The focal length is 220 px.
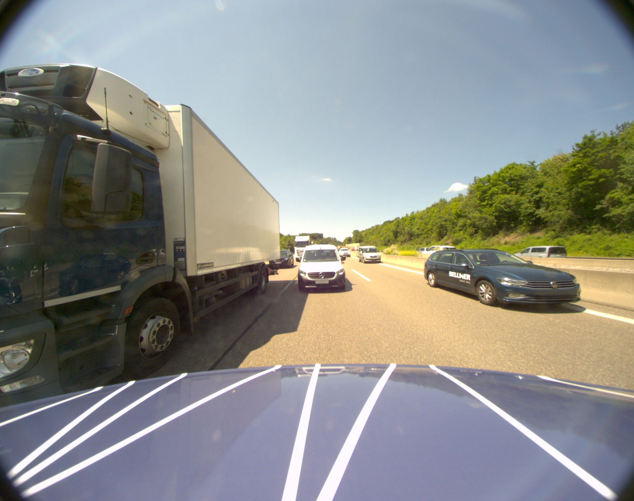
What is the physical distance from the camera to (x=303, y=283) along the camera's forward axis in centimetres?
778

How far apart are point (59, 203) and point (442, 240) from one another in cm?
7079

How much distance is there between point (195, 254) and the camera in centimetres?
377

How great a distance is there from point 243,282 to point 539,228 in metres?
52.4

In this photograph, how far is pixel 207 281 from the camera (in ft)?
13.7

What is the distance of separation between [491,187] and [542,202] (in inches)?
552

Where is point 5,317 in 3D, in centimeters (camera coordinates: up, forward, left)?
(-48, 165, 232)

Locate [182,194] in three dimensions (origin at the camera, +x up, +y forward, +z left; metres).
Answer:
(0.91, 3.49, 2.13)

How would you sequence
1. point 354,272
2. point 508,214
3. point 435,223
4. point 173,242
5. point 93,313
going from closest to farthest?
point 93,313, point 173,242, point 354,272, point 508,214, point 435,223

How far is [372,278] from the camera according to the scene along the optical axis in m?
12.4

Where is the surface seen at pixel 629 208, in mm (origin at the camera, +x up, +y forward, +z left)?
(5046, 25318, -35397)

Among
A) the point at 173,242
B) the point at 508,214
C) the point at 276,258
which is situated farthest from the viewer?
the point at 508,214

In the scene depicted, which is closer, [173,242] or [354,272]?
[173,242]

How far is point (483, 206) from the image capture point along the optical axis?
50.5 metres

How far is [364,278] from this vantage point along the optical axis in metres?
12.4

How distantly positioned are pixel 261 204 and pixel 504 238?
52904 mm

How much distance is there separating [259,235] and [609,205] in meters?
43.2

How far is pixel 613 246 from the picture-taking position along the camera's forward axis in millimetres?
25297

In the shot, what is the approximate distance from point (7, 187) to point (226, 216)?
294 cm

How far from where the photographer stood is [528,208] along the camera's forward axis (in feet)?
125

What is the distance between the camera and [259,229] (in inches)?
300

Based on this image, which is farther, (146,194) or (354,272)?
(354,272)

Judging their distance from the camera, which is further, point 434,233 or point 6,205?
point 434,233
